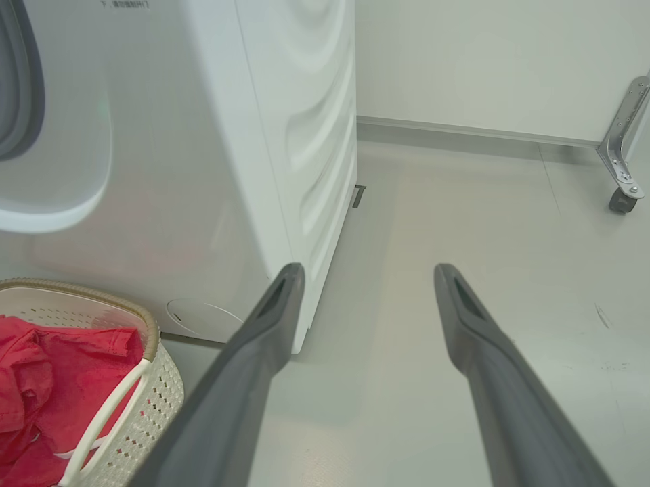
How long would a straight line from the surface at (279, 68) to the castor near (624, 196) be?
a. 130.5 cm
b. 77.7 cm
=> b
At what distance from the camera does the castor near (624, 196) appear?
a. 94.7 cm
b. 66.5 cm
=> b
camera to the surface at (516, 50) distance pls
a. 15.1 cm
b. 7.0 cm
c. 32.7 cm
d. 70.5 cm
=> d
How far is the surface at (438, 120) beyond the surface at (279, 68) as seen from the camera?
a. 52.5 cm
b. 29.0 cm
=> a
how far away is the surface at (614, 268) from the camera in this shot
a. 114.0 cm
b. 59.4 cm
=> b
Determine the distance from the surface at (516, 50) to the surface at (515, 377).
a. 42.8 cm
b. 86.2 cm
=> b
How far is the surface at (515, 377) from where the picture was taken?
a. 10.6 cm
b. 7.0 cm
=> b
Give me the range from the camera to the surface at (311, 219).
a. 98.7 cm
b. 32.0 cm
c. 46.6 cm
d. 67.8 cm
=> c
